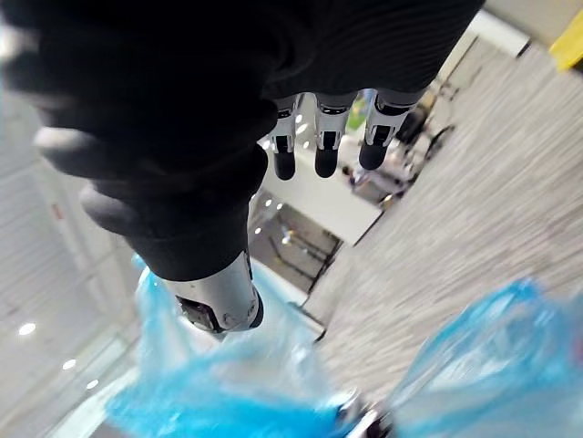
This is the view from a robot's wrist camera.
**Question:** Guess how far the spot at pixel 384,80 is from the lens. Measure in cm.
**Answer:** 9.8 centimetres

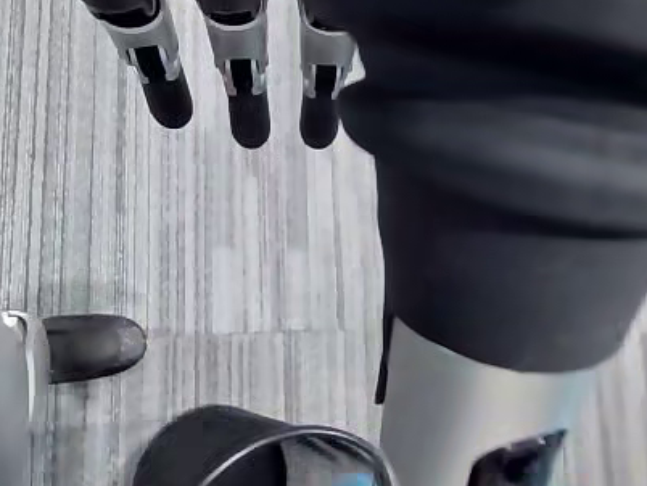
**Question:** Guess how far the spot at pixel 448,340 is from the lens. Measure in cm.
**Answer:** 7.2 centimetres

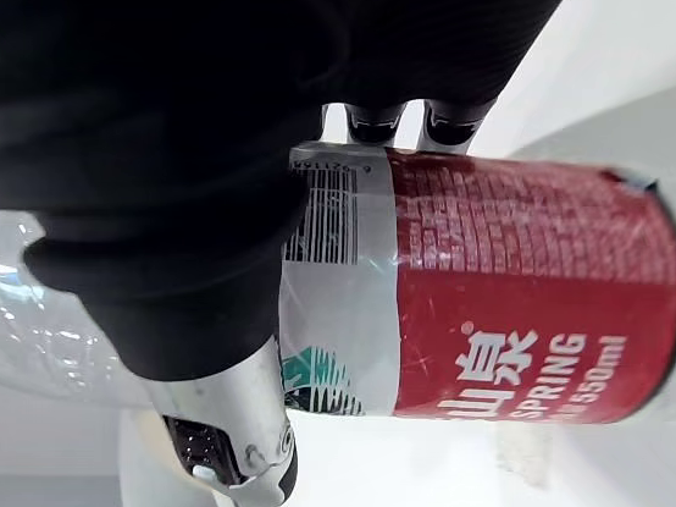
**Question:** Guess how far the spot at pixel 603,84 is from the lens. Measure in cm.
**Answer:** 13.0 centimetres

